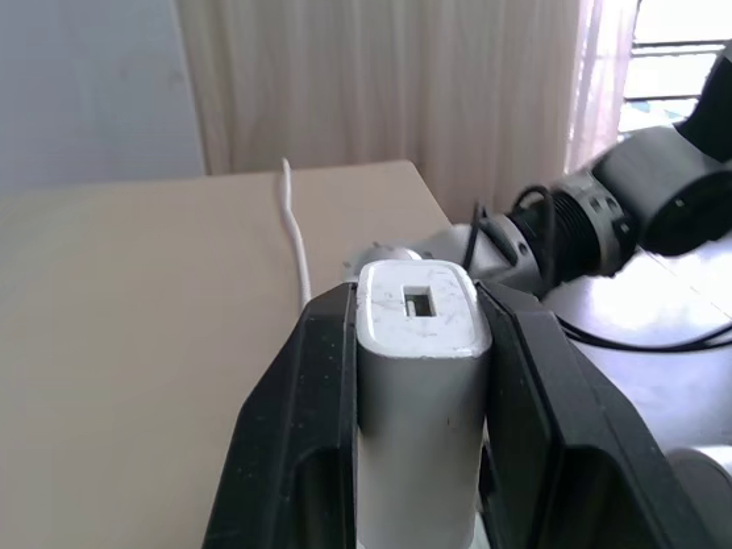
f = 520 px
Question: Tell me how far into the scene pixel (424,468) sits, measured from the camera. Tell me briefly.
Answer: Approximately 89 millimeters.

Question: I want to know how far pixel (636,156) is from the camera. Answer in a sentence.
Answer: It's roughly 307 millimeters from the lens.

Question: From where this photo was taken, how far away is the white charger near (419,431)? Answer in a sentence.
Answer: It's roughly 85 millimeters from the lens.

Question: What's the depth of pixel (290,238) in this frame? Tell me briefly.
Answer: Somewhere near 508 millimeters.

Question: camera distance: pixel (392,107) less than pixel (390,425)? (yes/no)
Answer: no

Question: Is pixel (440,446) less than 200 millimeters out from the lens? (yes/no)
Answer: yes

